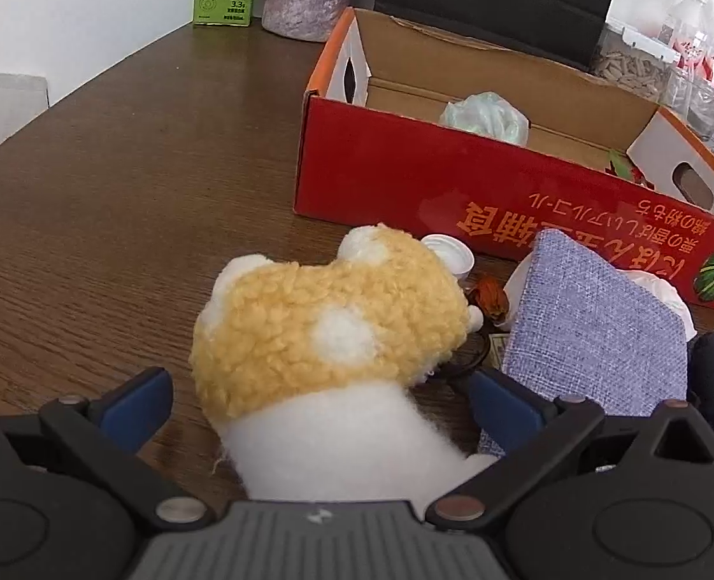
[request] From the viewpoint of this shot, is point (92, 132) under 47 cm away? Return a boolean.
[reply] True
